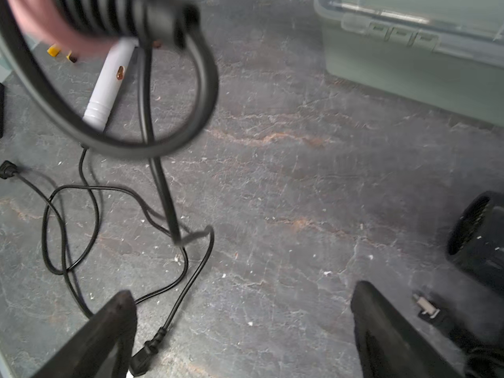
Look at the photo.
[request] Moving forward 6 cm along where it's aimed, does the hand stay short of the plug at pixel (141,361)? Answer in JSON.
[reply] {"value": true}
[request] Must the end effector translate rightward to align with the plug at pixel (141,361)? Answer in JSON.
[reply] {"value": false}
